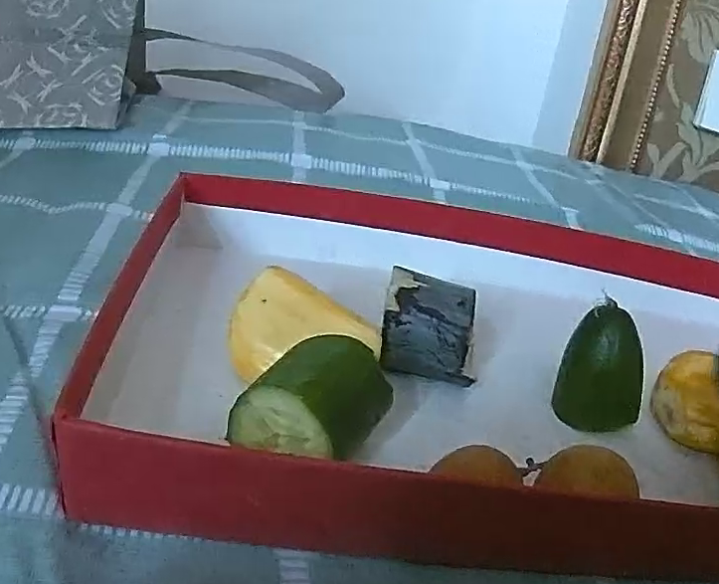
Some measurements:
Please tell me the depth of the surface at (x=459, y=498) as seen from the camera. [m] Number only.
0.174
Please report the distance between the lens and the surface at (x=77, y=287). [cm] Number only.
29.0
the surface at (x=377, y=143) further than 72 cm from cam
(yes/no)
No.
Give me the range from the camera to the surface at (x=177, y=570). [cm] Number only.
17.1
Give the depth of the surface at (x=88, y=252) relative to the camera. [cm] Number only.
31.9
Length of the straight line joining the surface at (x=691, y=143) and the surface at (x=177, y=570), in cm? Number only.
74.2
